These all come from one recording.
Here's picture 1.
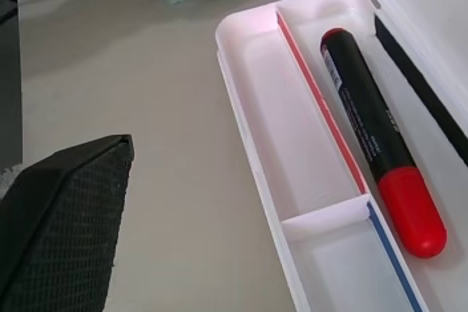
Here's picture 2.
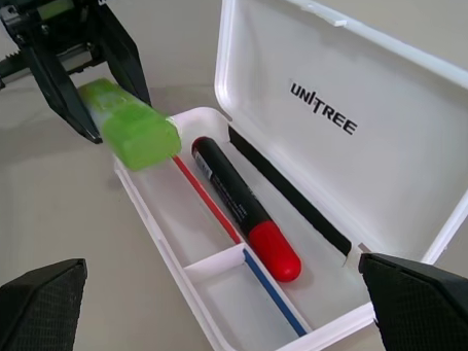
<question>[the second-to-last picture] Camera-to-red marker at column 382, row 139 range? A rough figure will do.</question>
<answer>22 cm</answer>
